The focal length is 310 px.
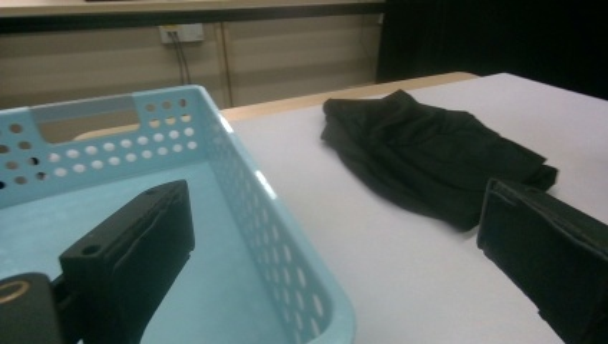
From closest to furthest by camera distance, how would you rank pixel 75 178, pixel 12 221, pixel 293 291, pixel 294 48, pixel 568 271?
pixel 568 271, pixel 293 291, pixel 12 221, pixel 75 178, pixel 294 48

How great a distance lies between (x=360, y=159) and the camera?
0.33 metres

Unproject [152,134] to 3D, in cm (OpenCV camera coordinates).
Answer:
(-15.2, -3.8, 31.1)

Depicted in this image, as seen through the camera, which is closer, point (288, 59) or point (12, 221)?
point (12, 221)

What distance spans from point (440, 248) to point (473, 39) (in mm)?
1345

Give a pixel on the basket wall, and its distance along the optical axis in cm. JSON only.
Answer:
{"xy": [237, 151], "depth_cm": 20.2}

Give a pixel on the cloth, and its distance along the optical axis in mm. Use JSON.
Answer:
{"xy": [430, 154], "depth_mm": 328}

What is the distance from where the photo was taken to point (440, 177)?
292 millimetres

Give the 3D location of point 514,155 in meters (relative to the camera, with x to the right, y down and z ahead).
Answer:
(0.213, -0.017, 0.314)

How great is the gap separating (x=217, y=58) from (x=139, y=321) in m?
1.50

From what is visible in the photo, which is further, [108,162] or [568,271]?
[108,162]

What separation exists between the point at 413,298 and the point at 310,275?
0.372 feet

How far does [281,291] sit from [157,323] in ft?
0.28

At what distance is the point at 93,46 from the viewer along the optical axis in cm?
117.6

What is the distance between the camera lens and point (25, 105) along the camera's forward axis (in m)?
1.16

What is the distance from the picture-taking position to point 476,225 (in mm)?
255

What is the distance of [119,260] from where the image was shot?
0.207 feet

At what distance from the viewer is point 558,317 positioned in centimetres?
6.6

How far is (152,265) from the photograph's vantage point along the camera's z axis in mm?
75
